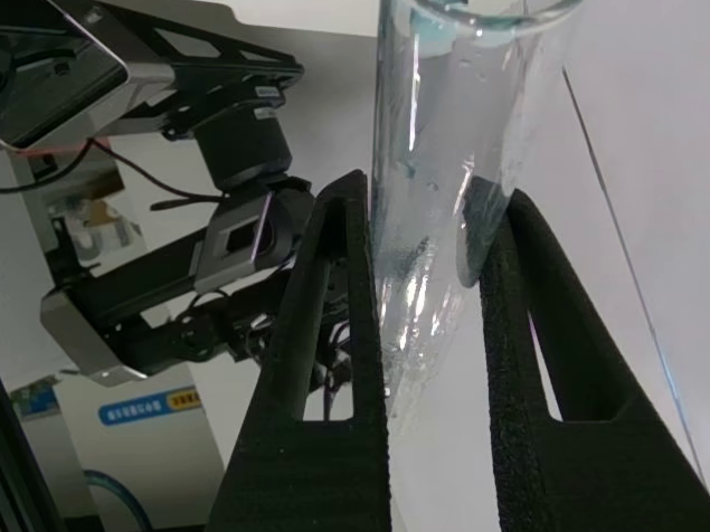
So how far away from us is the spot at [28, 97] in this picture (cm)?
Close to 51.6 cm.
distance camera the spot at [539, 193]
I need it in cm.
It's 84.3 cm away.
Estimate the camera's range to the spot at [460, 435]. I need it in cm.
That's 93.5 cm.
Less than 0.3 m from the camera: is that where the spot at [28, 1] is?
no
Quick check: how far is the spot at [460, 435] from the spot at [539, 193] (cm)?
Roughly 32.4 cm.
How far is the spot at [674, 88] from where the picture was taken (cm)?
Roughly 75.0 cm.
